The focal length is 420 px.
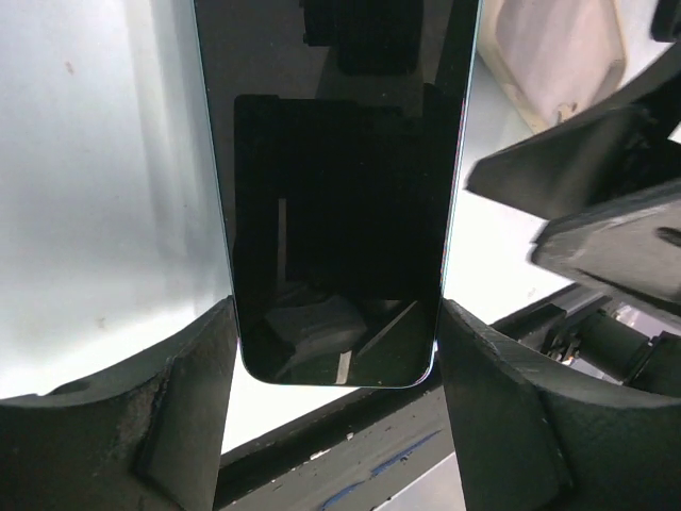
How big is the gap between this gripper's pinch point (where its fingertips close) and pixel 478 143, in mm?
129

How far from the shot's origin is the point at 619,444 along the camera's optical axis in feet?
0.172

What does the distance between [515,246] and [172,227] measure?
9.83 inches

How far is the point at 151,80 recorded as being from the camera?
114 millimetres

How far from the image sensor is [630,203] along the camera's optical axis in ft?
0.393

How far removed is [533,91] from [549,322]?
28.0cm

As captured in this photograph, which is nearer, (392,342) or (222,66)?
(222,66)

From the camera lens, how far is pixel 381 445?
12.25 inches

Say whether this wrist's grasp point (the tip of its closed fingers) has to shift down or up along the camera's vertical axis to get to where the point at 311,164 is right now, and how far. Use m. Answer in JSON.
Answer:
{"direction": "up", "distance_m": 0.043}

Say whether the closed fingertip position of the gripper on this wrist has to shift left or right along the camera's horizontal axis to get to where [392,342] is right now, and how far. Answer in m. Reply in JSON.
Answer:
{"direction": "right", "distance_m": 0.019}

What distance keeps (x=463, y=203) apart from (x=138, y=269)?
0.174 meters

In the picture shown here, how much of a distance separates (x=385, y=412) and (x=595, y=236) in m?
0.216

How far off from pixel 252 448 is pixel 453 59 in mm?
216

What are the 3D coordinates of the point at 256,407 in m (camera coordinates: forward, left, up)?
(0.206, 0.043, -0.074)

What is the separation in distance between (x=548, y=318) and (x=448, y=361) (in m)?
0.347

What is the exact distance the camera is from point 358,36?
97 millimetres

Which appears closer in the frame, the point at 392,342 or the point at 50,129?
the point at 50,129

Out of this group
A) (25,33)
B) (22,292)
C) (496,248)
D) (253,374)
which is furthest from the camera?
(496,248)

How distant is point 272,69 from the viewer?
3.91 inches

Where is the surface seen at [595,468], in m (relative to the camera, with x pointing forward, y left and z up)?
(0.059, -0.036, -0.030)

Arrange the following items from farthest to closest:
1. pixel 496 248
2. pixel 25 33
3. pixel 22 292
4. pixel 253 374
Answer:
pixel 496 248 → pixel 253 374 → pixel 22 292 → pixel 25 33

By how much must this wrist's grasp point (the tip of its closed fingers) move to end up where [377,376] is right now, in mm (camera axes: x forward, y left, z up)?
(3, -14, -25)

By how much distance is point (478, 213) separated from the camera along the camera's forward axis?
0.254 meters

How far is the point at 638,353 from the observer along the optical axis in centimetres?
44.9

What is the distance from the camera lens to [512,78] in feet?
0.692

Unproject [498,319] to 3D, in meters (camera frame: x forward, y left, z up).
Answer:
(0.354, -0.132, -0.052)
